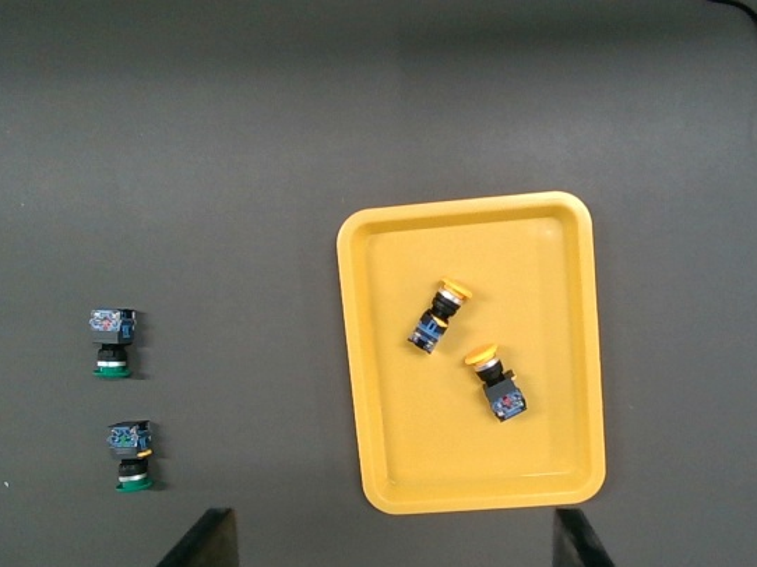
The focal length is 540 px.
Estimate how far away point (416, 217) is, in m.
0.568
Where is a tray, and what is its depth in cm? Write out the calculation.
Pixel: (433, 446)
Edges: (461, 200), (482, 509)
Apparent size = √((482 − 461)² + (509 − 200)²) = 310 px
Actual size ≈ 33.6 cm
Depth = focal length × actual size ÷ apparent size = 540 × 33.6 ÷ 310 = 58.5 cm
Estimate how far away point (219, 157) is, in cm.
59.9
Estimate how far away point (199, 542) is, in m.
0.129
